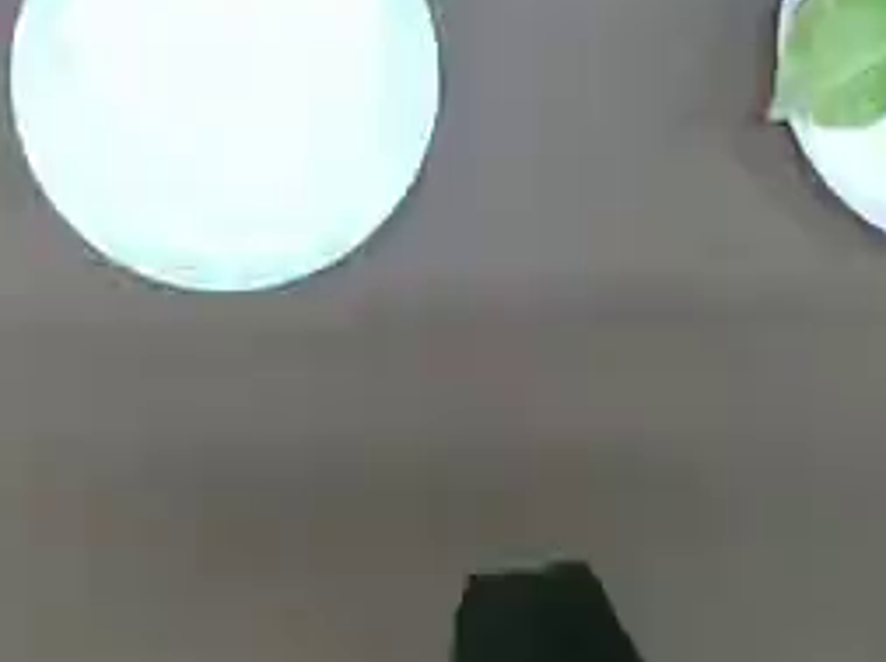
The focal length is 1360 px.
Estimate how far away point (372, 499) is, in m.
0.618
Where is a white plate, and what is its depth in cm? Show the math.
Pixel: (225, 47)
Edge pixels: (12, 77), (435, 77)
Apparent size = 435 − 12 = 423 px
Actual size ≈ 18.3 cm
Distance from the camera = focal length × actual size / apparent size = 1360 × 18.3 / 423 = 58.8 cm
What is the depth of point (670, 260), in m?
0.599
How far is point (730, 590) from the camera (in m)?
0.611
